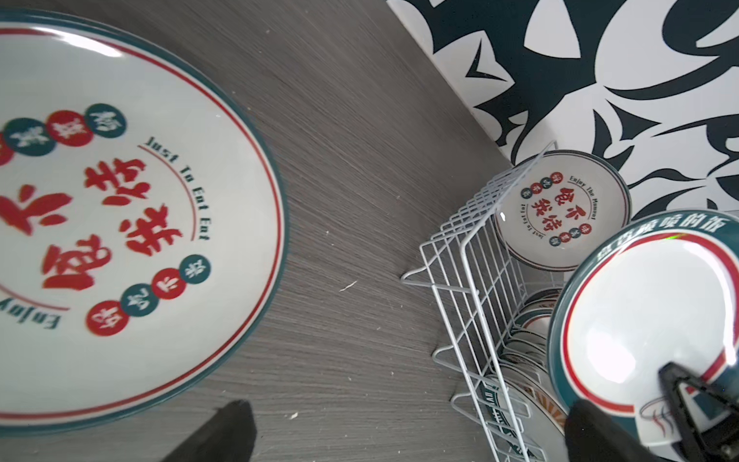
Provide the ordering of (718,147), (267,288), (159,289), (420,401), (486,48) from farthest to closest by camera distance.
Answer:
(718,147), (486,48), (420,401), (267,288), (159,289)

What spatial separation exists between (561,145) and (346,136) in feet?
1.551

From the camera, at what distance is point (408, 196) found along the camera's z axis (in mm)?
414

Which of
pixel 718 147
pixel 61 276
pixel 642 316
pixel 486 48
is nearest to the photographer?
pixel 61 276

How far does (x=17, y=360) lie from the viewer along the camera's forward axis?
0.535 feet

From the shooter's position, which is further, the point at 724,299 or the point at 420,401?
the point at 420,401

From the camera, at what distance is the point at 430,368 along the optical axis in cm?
41.2

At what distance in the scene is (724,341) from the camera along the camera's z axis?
24.7 centimetres

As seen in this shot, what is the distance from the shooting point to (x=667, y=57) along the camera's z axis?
412 millimetres

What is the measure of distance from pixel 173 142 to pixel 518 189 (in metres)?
0.461

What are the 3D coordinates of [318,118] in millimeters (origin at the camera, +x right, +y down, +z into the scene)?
(-49, -104, 332)

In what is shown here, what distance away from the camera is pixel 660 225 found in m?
0.230

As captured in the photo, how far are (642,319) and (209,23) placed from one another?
424 mm

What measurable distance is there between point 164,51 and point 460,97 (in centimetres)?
46.2

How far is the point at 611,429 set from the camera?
2.86 inches

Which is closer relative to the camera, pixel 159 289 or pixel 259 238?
pixel 159 289

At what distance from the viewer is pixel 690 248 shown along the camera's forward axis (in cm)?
23.4

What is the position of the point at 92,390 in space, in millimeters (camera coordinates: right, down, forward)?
(-134, 73, 173)

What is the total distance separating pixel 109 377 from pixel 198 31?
22.8 centimetres

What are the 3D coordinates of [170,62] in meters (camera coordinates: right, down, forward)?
(-0.119, -0.096, 0.212)

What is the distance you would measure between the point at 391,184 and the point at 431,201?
0.080 metres

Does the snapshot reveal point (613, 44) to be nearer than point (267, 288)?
No

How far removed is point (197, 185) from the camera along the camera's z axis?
224 mm
